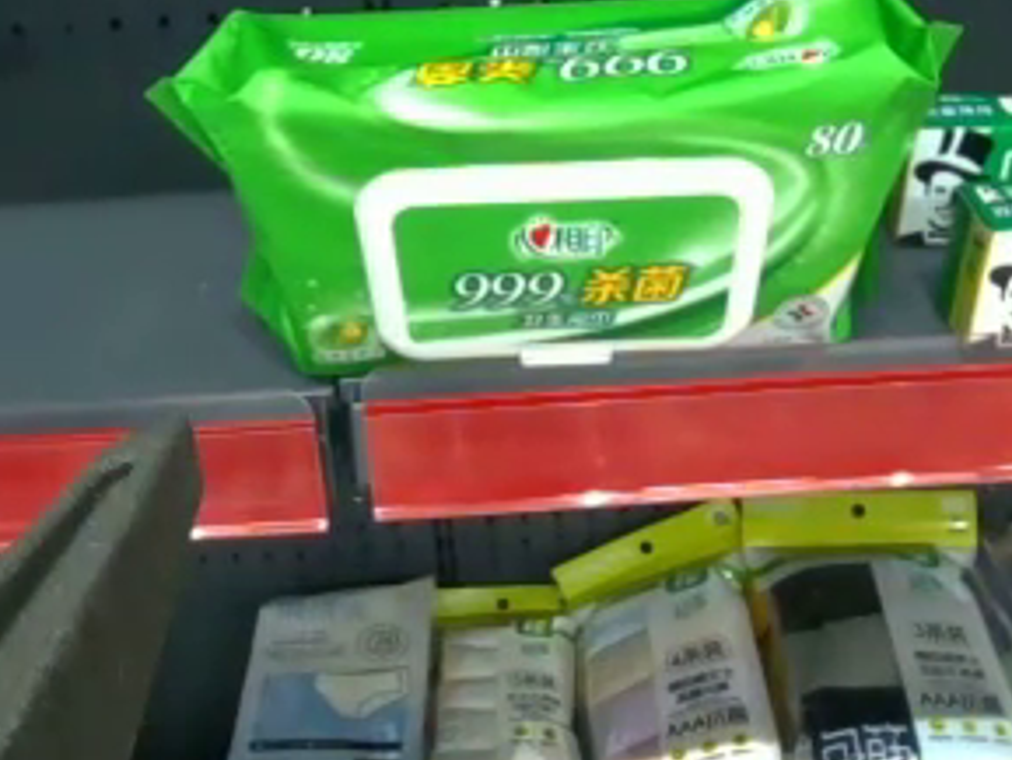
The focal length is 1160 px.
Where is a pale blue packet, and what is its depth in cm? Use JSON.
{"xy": [327, 740], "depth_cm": 72.3}
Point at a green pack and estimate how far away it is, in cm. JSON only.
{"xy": [555, 180], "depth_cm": 31.1}
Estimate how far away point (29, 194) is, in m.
0.499
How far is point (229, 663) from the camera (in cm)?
82.1
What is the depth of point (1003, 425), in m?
0.377
